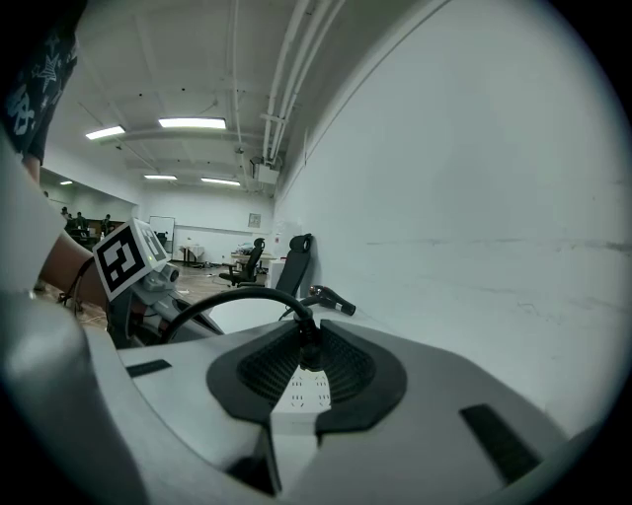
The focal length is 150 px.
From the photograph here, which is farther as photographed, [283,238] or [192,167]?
[192,167]

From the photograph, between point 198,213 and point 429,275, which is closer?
point 429,275

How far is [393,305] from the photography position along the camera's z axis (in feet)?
1.529

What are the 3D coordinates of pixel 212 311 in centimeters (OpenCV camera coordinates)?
(-37.6, 23.7, 48.0)

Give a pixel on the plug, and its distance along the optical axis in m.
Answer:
(309, 345), 0.101 m

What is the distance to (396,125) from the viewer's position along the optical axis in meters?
0.465

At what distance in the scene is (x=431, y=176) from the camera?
358 mm

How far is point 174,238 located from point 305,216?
567.2cm

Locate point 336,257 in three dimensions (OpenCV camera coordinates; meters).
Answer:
(0.143, 0.056, 0.894)

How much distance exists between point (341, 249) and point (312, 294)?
0.311 metres

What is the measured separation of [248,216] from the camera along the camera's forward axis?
4.929 metres

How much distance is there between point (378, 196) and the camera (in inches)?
22.95

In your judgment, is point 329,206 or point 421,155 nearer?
point 421,155

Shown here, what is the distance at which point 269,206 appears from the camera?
509.7 centimetres

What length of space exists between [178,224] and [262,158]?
13.181ft

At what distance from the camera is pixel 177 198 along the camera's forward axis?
13.848ft

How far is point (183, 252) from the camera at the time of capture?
14.552 ft

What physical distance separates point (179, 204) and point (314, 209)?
19.103ft
